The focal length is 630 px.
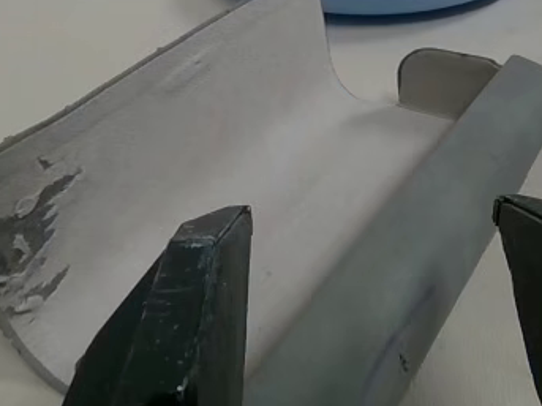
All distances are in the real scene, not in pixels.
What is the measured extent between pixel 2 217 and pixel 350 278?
70mm

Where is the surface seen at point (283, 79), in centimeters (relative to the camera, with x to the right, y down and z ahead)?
(0.4, -4.2, 21.0)

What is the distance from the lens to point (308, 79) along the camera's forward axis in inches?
8.73

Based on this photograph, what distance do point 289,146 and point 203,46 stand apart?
0.054 meters

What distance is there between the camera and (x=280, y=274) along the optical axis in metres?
0.166

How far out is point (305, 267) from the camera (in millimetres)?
167

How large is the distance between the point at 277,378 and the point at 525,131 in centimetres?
10.4

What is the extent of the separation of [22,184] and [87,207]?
0.021m

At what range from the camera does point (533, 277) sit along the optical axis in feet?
0.306

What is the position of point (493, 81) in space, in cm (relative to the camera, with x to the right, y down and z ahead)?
(6.6, -3.6, 18.1)

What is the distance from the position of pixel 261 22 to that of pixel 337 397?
0.402 ft

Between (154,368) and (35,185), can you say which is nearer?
(154,368)

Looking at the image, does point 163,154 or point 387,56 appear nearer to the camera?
point 163,154

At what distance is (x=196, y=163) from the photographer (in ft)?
0.594

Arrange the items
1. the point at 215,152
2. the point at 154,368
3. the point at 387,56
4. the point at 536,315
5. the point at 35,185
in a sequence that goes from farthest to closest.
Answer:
the point at 387,56 > the point at 215,152 > the point at 35,185 > the point at 536,315 > the point at 154,368

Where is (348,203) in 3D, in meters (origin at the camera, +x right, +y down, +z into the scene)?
(0.023, 0.000, 0.185)

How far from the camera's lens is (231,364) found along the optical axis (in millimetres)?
91

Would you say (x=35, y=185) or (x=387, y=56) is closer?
(x=35, y=185)

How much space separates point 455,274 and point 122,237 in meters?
0.082

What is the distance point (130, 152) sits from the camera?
0.156 m

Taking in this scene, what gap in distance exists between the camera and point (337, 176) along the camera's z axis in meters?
0.196

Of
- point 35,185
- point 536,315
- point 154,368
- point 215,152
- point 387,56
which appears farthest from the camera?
point 387,56

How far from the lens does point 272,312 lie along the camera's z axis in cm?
15.7
